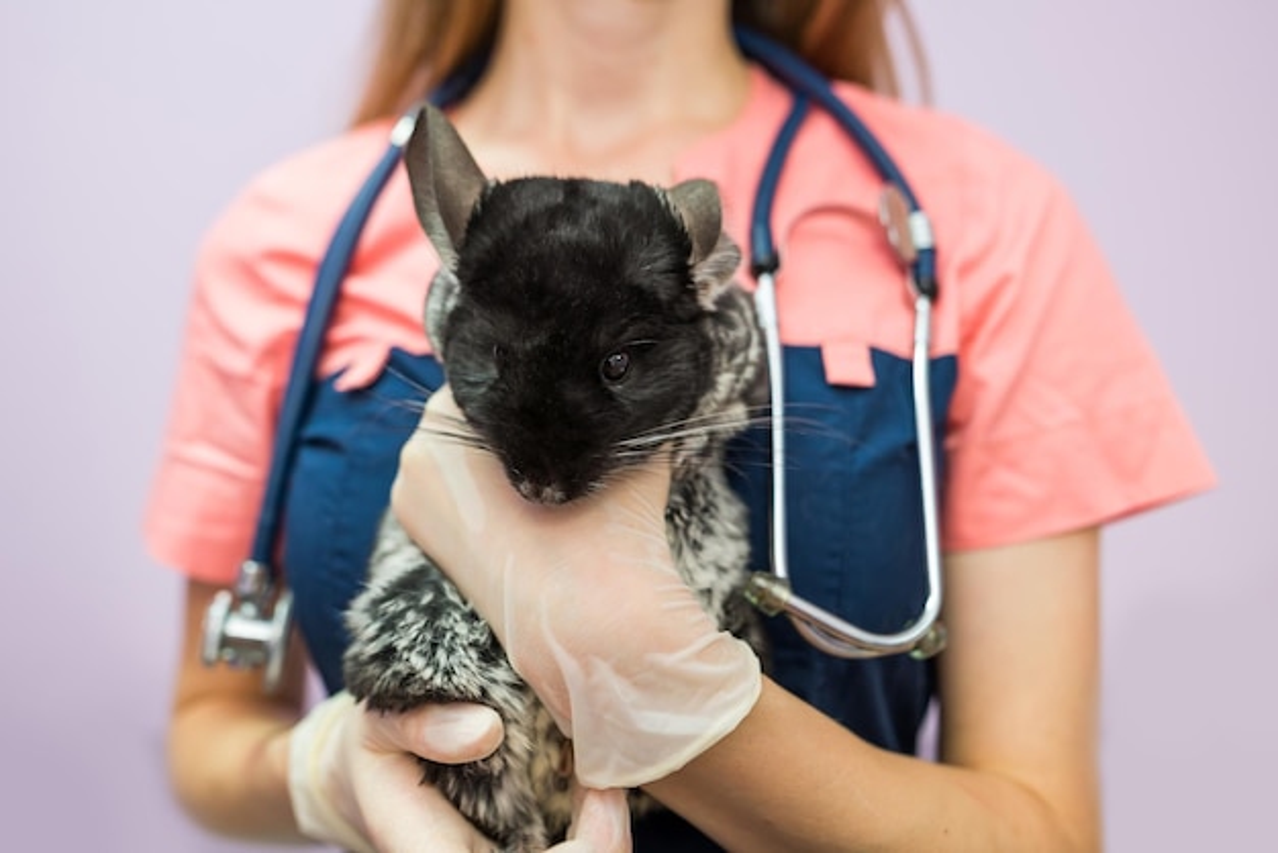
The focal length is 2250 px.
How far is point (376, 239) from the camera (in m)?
0.937
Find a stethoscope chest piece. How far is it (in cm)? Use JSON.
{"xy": [250, 625], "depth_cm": 89.4}
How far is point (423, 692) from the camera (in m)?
0.772
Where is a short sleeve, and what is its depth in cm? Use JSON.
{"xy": [1052, 376], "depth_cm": 90.2}
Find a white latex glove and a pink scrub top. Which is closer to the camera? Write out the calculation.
White latex glove: pixel (580, 605), depth ≈ 77.6 cm
Pink scrub top: pixel (840, 300), depth ≈ 88.9 cm
Comparison: 77.6 < 88.9
Closer to the camera: white latex glove
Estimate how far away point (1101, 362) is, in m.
0.909
